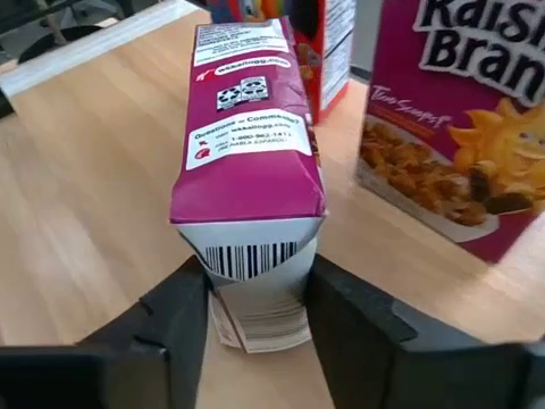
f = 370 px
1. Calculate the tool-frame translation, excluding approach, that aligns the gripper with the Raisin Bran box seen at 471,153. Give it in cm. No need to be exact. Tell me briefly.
Correction is 8 cm to the right and 3 cm up.
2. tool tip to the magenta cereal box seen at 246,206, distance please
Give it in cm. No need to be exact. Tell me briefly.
The magenta cereal box seen at 246,206 is 4 cm away.
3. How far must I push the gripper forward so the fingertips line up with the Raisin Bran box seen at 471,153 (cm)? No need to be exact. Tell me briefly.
3 cm or so.
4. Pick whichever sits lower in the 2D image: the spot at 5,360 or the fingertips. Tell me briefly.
In the 2D image, the spot at 5,360 appears lower than the fingertips.
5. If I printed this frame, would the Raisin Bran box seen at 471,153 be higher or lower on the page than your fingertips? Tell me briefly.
The Raisin Bran box seen at 471,153 is higher in the frame.
